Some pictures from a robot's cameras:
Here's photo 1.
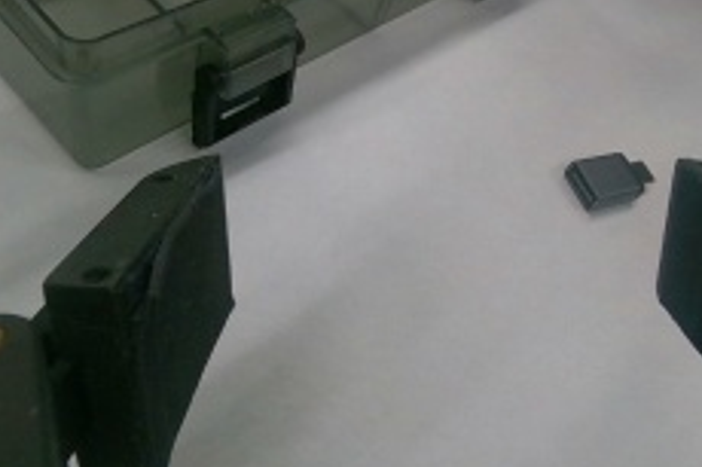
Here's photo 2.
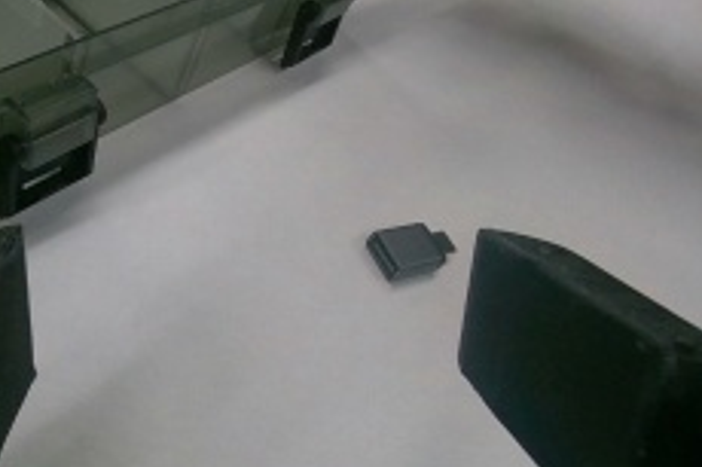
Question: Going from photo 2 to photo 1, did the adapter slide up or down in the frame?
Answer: up

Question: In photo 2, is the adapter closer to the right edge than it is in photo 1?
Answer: no

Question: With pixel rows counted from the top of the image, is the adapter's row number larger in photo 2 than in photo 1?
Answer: yes

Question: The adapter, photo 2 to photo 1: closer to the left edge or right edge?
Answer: right edge

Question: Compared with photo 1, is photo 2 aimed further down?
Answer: no

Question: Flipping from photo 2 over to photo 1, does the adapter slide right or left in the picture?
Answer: right

